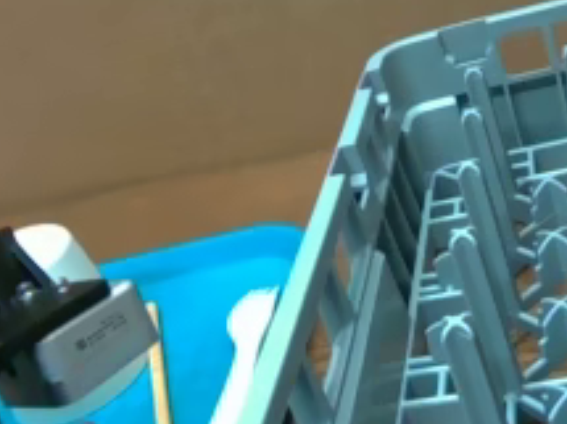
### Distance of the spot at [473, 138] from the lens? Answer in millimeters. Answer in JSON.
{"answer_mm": 447}

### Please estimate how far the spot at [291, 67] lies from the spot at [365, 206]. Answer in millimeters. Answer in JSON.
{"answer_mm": 276}

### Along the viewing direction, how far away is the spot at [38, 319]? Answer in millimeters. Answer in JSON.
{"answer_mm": 277}

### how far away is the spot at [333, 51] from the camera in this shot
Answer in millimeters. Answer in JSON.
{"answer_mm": 622}

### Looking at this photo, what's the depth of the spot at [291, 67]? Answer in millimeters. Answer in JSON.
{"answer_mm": 638}

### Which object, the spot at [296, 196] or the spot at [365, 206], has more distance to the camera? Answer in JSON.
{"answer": "spot at [296, 196]"}

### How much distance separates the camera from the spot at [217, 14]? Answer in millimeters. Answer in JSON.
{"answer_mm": 632}

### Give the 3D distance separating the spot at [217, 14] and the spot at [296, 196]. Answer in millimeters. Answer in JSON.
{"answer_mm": 147}

